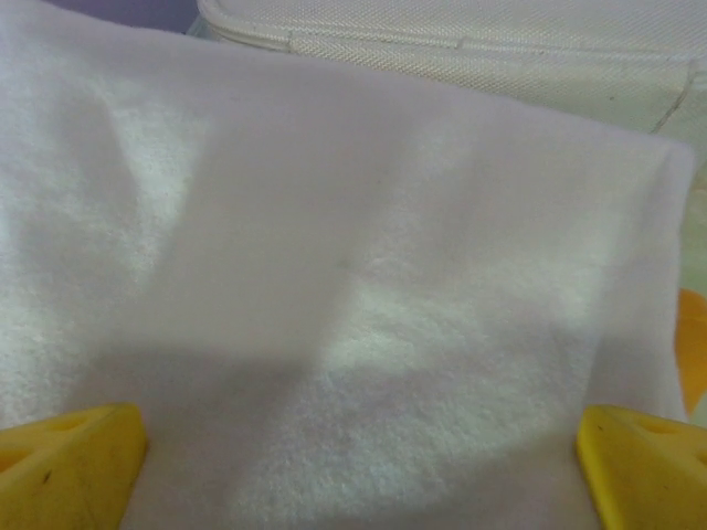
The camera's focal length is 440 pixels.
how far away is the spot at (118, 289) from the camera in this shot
about 11.2 cm
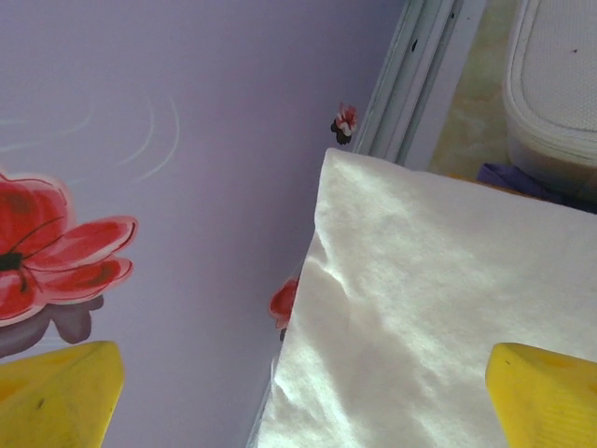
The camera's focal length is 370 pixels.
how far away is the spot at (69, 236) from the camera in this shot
about 16.8 cm
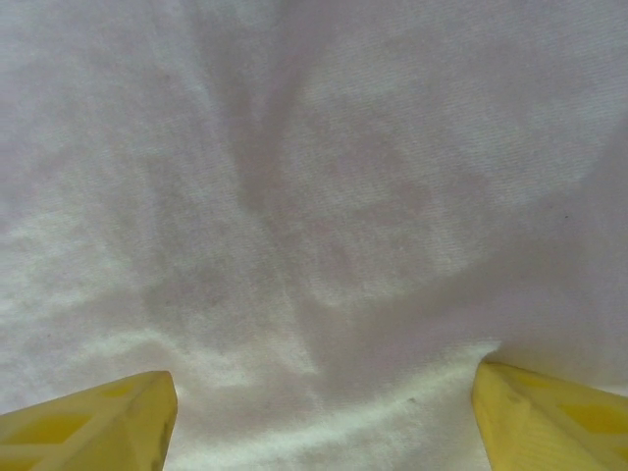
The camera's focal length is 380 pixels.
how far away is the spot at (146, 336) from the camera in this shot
about 11.0 cm
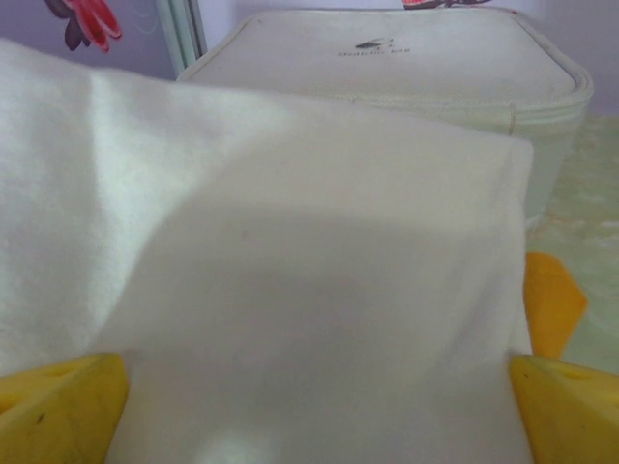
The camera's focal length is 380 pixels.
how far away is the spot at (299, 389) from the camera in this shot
about 9.3 cm
